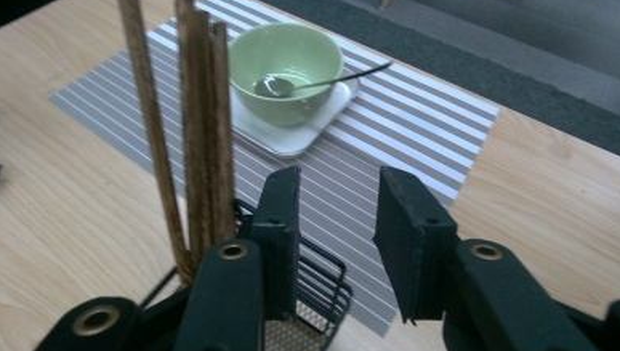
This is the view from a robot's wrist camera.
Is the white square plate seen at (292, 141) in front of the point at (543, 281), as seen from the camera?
no
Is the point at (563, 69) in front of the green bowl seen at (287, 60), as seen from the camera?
no
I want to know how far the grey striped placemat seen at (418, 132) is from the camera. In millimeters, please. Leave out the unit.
387
